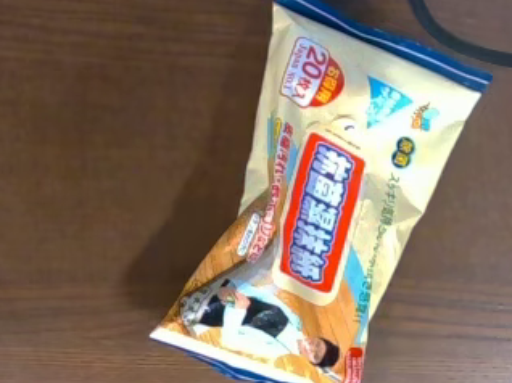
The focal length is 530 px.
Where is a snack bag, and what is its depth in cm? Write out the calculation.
Pixel: (369, 98)
Opposite edges: (251, 380), (384, 34)
Apparent span = sqrt((384 - 251)^2 + (380 - 34)^2) = 371 px
Actual span ≈ 21.8 cm
Distance = focal length * actual span / apparent span = 530 * 21.8 / 371 = 31.1 cm
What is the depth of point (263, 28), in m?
0.32
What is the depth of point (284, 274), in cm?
28.3
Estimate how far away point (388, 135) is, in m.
0.31
